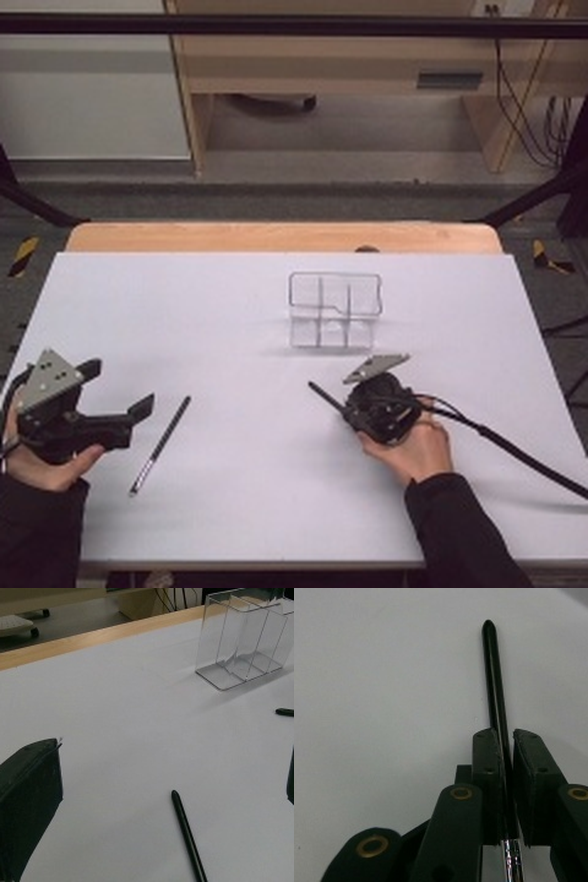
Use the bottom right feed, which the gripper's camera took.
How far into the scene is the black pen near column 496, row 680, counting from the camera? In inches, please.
4.8 in
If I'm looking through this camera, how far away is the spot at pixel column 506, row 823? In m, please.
0.086 m
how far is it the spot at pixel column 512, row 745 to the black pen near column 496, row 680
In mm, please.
37 mm
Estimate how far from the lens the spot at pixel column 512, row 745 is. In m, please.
0.098 m
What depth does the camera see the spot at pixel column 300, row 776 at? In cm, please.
12.0 cm
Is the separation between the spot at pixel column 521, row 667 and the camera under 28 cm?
yes
